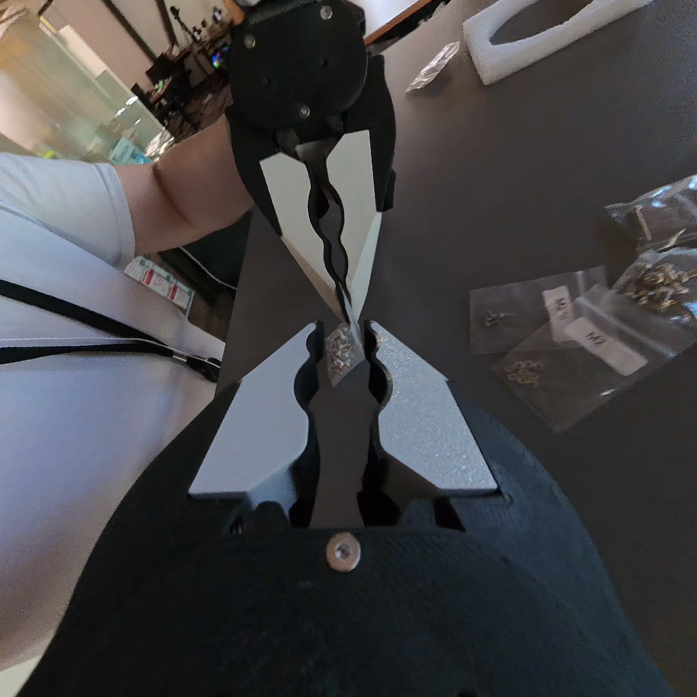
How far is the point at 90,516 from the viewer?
197 mm

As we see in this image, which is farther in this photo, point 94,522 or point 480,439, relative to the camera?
point 94,522

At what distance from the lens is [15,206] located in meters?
0.257

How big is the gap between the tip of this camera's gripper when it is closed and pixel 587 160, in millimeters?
179

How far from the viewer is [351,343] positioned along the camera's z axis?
18.1 centimetres

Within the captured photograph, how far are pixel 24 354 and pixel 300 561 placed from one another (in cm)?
28.0

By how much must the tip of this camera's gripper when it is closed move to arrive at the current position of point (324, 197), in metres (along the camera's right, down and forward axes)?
(-0.014, -0.082, 0.032)

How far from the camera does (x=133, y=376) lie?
264 millimetres

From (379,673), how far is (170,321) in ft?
1.227

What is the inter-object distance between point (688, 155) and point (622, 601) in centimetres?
21.0

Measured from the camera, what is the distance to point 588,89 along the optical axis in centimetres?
20.2

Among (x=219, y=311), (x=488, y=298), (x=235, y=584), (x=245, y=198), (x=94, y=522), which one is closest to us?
(x=235, y=584)

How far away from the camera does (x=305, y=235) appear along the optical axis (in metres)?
0.165

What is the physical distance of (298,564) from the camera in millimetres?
49

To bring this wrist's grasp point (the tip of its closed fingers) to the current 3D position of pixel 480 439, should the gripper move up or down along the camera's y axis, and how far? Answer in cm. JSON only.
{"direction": "down", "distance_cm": 3.6}

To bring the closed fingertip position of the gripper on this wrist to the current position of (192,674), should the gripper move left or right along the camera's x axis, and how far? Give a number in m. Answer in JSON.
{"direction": "left", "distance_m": 0.019}

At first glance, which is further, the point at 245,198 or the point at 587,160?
the point at 245,198

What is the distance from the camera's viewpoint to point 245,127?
0.519 feet

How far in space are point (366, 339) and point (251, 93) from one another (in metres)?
0.142

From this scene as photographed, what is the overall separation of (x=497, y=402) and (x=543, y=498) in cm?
8.6

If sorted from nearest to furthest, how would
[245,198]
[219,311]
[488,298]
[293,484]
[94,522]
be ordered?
[293,484]
[488,298]
[94,522]
[245,198]
[219,311]

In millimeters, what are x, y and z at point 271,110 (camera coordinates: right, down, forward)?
(-40, -123, 151)

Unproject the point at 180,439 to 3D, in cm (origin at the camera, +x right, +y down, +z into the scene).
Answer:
(-4.3, 2.4, 7.5)

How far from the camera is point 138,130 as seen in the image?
2.847 meters

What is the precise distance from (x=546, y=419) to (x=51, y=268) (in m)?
0.382

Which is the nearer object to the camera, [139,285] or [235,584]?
[235,584]

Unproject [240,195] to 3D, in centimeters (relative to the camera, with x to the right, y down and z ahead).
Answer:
(-11.6, -16.5, 31.4)
